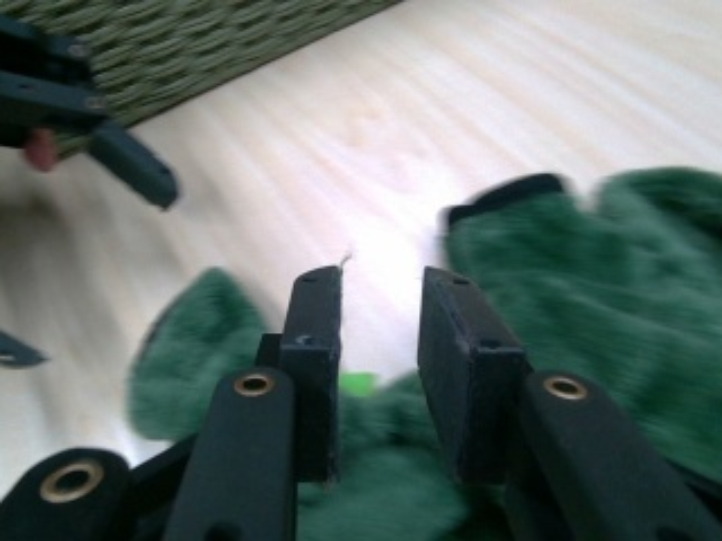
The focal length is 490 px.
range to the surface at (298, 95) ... 279 mm
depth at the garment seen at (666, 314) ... 153 mm
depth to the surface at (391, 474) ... 156 mm
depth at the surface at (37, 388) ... 197 mm
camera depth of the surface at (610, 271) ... 162 mm
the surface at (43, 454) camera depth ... 182 mm
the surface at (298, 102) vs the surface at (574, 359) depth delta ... 139 mm
